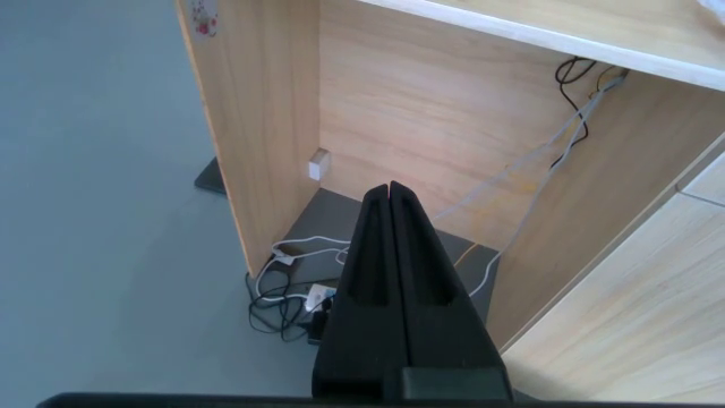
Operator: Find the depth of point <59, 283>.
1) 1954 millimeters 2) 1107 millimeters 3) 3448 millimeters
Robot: 2
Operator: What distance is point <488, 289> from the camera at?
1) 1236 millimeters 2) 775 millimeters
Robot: 1
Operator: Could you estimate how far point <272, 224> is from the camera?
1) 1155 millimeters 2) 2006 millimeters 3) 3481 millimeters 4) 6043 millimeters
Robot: 1
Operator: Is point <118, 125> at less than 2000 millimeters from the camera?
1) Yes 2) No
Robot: 1
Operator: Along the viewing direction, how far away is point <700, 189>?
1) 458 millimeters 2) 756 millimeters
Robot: 1
